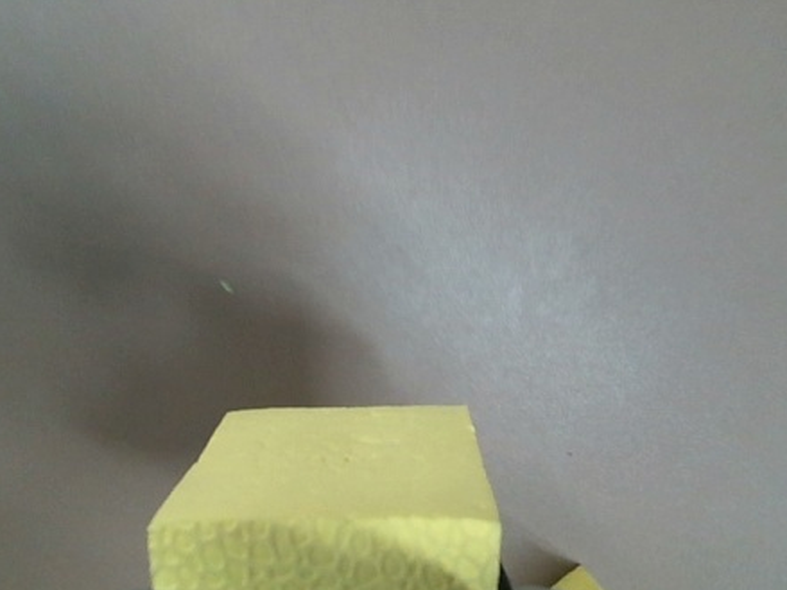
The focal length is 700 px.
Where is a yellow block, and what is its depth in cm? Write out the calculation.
Position in the image: (327, 542)
Edges: (151, 563), (499, 563)
Size in the image = 499 − 151 = 348 px
True size ≈ 5.8 cm
Distance = focal length × true size / size in the image = 700 × 5.8 / 348 = 11.7 cm
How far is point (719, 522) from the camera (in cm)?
27.6
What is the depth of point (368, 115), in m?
0.248
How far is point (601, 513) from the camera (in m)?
0.271
